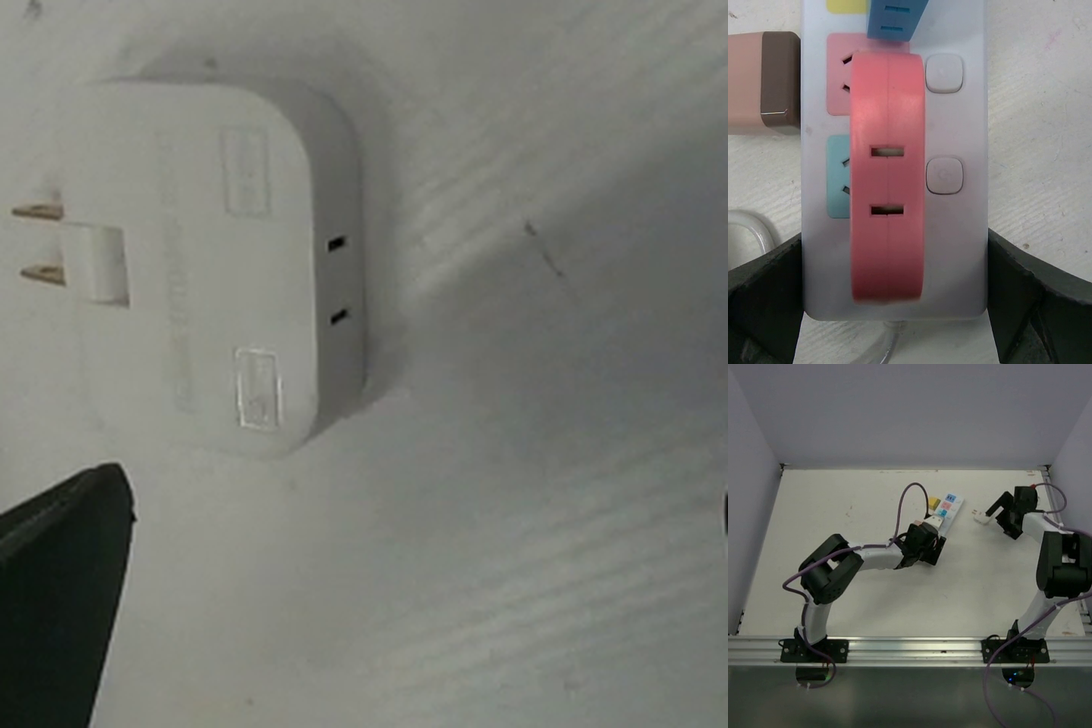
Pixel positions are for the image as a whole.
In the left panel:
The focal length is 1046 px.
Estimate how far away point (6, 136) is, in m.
0.206
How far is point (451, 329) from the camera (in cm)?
17.8
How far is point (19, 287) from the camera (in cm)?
21.7
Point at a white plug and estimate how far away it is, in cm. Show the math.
Position in the image: (218, 261)
Endpoints: (177, 77), (188, 443)
Size in the image = √((188 − 177)² + (443 − 77)²) = 366 px
Actual size ≈ 6.4 cm
Distance = focal length × actual size / size in the image = 1046 × 6.4 / 366 = 18.3 cm
